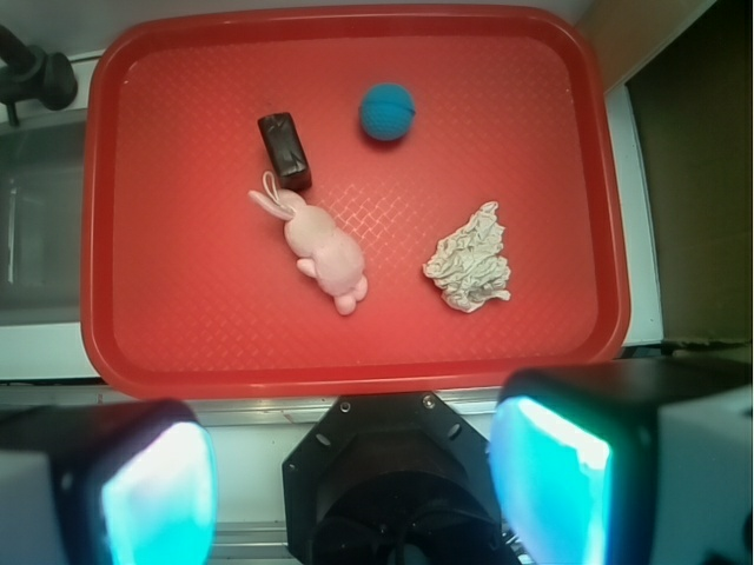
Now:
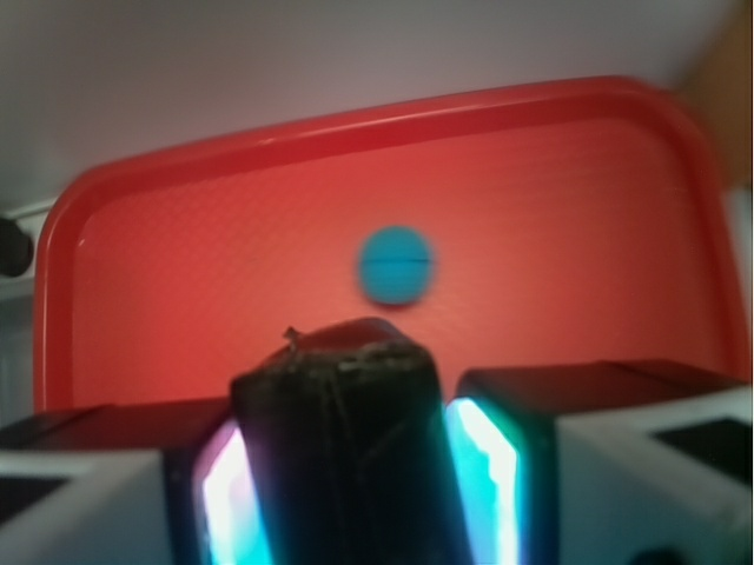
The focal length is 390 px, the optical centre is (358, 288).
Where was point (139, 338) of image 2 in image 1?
[175, 155]
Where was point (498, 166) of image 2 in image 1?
[453, 59]
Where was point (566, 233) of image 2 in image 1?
[493, 110]
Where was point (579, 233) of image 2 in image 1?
[502, 111]
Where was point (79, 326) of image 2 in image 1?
[123, 145]
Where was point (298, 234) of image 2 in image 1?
[304, 90]
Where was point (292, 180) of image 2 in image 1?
[302, 51]
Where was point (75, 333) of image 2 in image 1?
[119, 151]
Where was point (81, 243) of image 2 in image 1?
[126, 82]
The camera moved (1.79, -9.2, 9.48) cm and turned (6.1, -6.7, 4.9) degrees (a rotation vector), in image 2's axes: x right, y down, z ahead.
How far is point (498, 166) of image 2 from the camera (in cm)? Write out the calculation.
Same point in image 1: (453, 59)
Lens distortion: too large to triangulate
Estimated depth ~ 22.7 cm
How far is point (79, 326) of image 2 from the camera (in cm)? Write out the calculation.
Same point in image 1: (123, 145)
Lens distortion: too large to triangulate
Estimated depth ~ 24.1 cm
